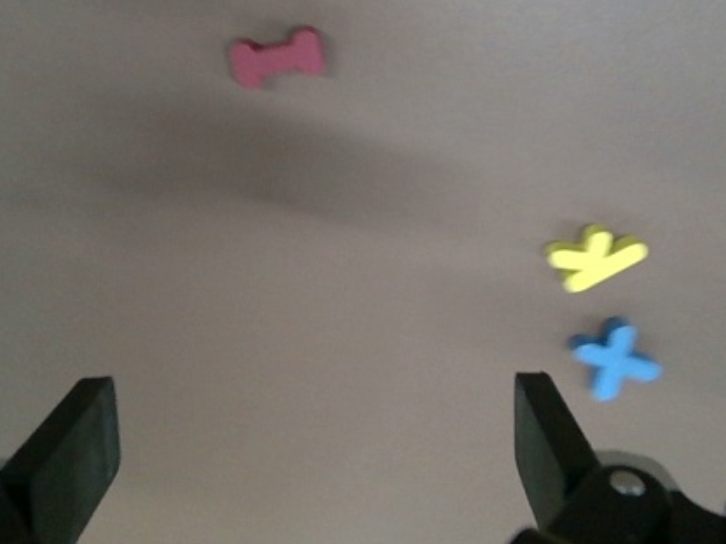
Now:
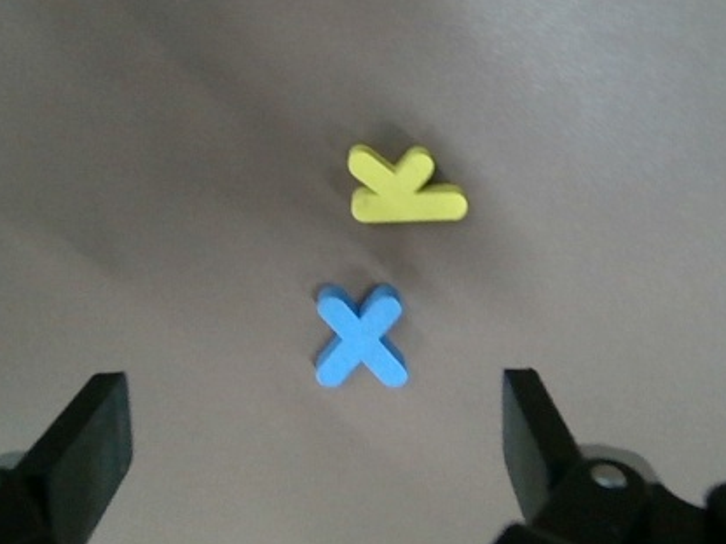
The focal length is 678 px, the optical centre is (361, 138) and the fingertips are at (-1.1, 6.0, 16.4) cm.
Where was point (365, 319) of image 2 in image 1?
[613, 347]
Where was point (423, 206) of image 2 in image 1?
[616, 262]
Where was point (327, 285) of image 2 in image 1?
[574, 337]
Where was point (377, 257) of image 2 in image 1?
[599, 303]
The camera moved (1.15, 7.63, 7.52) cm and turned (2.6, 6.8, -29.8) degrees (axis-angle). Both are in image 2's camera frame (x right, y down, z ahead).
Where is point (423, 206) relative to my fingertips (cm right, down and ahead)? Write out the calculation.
Same point in image 1: (616, 262)
Lens distortion: small
With the camera's turn undone = (616, 262) rotated by (-2.6, -6.8, 29.8) degrees = (434, 377)
Shift in y = 377 − 206 = 171 px
Pixels from centre = 377 − 138 = 239 px
Depth = (focal length × move down − pixels from centre × move ahead) / shift = (678 × 7.63 − 239 × 7.52) / 171 = (5173.14 − 1797.28) / 171 = 3375.86 / 171 = 19.7 cm
Right of the camera = (x − centre x) × depth / focal length = (423 − 361) × 19.7 / 678 = 1.8 cm
Down from the camera = (y − centre y) × depth / focal length = (206 − 138) × 19.7 / 678 = 2.0 cm
Offset = (right, down, depth) − fingertips = (1.8, 2.0, 19.7) − (-1.1, 6.0, 16.4) = (2.9, -4.0, 3.3) cm
Between the fingers? no
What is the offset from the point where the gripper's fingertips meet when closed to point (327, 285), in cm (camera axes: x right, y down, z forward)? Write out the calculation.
Same point in image 1: (574, 337)
Lens distortion: small
With the camera's turn undone = (574, 337) rotated by (-2.6, -6.8, 29.8) degrees = (362, 425)
Shift in y = 425 − 285 = 140 px
Pixels from centre = 425 − 138 = 287 px
Depth = (focal length × move down − pixels from centre × move ahead) / shift = (678 × 7.63 − 287 × 7.52) / 140 = (5173.14 − 2158.24) / 140 = 3014.9 / 140 = 21.5 cm
Right of the camera = (x − centre x) × depth / focal length = (327 − 361) × 21.5 / 678 = -1.1 cm
Down from the camera = (y − centre y) × depth / focal length = (285 − 138) × 21.5 / 678 = 4.7 cm
Offset = (right, down, depth) − fingertips = (-1.1, 4.7, 21.5) − (-1.1, 6.0, 16.4) = (0.0, -1.3, 5.1) cm
Between the fingers? no
